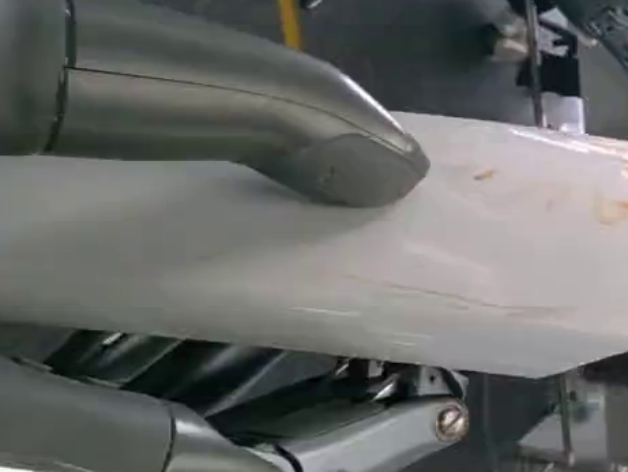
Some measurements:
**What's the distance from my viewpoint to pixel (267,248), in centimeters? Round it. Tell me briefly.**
The range from the camera to pixel (267,248) is 12 cm.

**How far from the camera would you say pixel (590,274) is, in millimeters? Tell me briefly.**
Looking through the camera, pixel (590,274) is about 103 mm away.

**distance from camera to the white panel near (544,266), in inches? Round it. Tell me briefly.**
Looking through the camera, the white panel near (544,266) is about 4 in away.

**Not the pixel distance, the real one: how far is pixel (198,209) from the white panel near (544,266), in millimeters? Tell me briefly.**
As the crow flies, pixel (198,209) to the white panel near (544,266) is 70 mm.

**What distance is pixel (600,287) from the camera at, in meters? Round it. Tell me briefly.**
In this image, the depth of pixel (600,287) is roughly 0.10 m.

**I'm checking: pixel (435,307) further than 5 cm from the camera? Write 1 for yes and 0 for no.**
1

